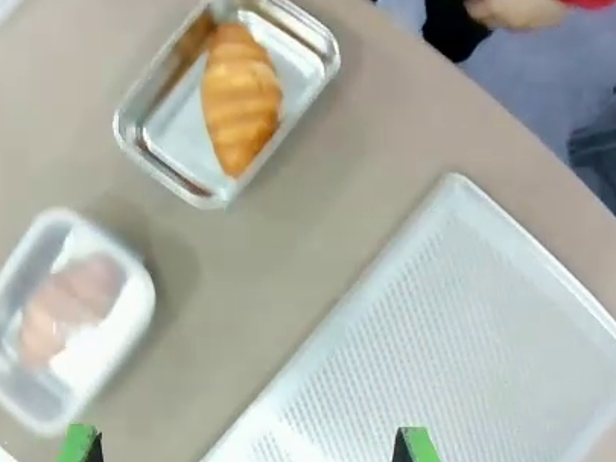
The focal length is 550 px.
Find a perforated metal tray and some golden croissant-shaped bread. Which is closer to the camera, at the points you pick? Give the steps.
Perforated metal tray: at (466, 338), depth ≈ 49.0 cm
Golden croissant-shaped bread: at (239, 87), depth ≈ 44.2 cm
Compare the depths: 44.2 < 49.0
Answer: golden croissant-shaped bread
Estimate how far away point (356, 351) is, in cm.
50.0
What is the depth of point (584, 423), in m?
0.484
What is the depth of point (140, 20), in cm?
49.0
